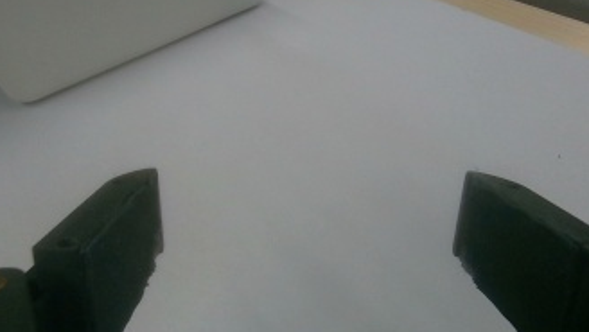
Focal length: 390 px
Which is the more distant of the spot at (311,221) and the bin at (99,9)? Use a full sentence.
Checking the spot at (311,221) against the bin at (99,9), the farther from the camera turns out to be the bin at (99,9).

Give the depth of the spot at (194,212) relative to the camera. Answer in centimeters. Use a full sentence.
Along the camera's viewing axis, the spot at (194,212) is 23.8 centimeters out.

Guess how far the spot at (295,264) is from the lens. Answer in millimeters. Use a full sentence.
The spot at (295,264) is at a depth of 215 millimeters.

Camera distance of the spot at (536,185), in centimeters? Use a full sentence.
From the viewpoint of this photo, the spot at (536,185) is 24.7 centimeters away.

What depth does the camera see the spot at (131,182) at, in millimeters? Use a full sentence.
The spot at (131,182) is at a depth of 86 millimeters.

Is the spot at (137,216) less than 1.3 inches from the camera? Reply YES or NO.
NO

